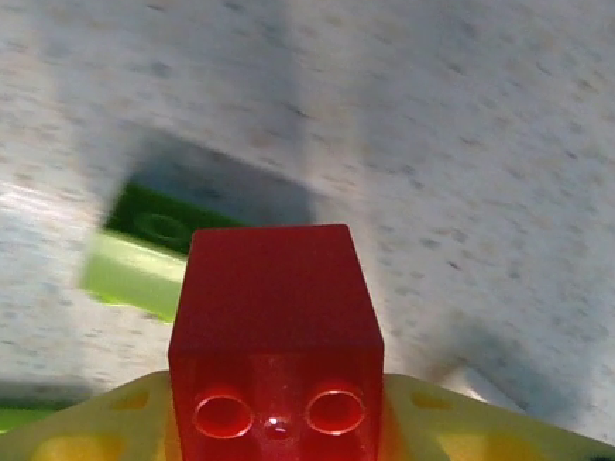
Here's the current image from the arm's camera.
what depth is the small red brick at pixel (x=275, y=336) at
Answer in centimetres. 8.3 cm
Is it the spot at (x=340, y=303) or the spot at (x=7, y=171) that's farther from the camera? the spot at (x=7, y=171)
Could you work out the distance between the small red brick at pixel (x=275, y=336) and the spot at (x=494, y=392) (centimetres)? 13.4 cm
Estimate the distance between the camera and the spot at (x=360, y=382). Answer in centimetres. 8.3 cm
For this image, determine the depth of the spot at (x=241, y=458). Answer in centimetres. 8.7 cm
